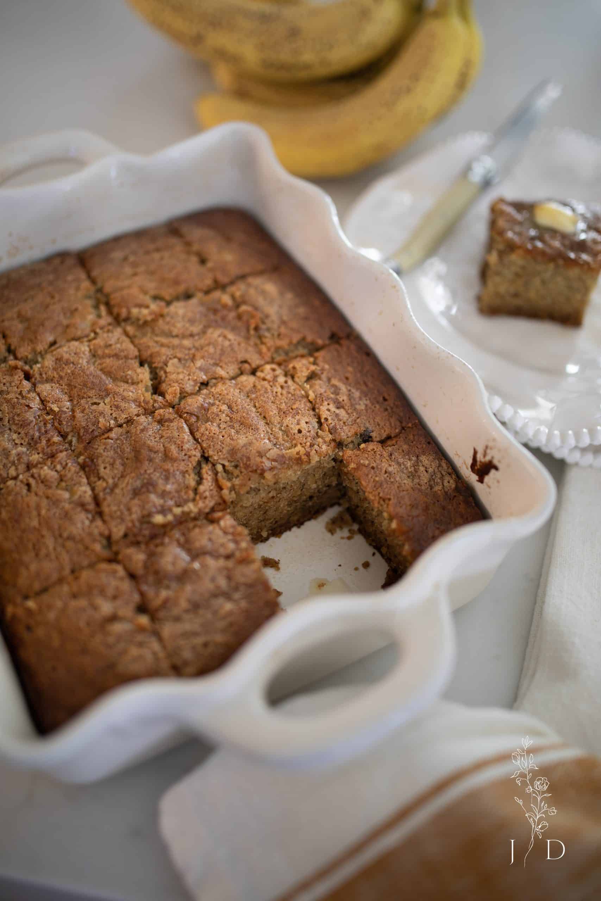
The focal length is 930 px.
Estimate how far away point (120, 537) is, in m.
0.406
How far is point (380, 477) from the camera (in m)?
0.432
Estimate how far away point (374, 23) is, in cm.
55.3
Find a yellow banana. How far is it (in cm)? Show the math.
Pixel: (306, 88)
Edges: (221, 90), (416, 23)
Span in pixels = √((416 - 221)² + (90 - 23)²) = 206 px
Physical span ≈ 13.3 cm
Depth = focal length · physical span / span in pixels = 930 · 13.3 / 206 = 60.0 cm
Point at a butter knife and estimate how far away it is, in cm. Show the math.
Pixel: (473, 179)
Edges: (392, 269), (558, 84)
Span in pixels = √((558 - 392)² + (269 - 84)²) = 249 px
Physical span ≈ 15.1 cm
Depth = focal length · physical span / span in pixels = 930 · 15.1 / 249 = 56.4 cm
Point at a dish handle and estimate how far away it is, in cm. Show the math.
Pixel: (355, 713)
Edges: (201, 734), (452, 629)
Span in pixels = √((452 - 201)² + (734 - 629)²) = 272 px
Physical span ≈ 10.2 cm
Depth = focal length · physical span / span in pixels = 930 · 10.2 / 272 = 34.9 cm
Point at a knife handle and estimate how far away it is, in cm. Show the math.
Pixel: (436, 224)
Edges: (398, 268), (473, 180)
Span in pixels = √((473 - 398)² + (268 - 180)²) = 116 px
Physical span ≈ 6.8 cm
Depth = focal length · physical span / span in pixels = 930 · 6.8 / 116 = 54.5 cm
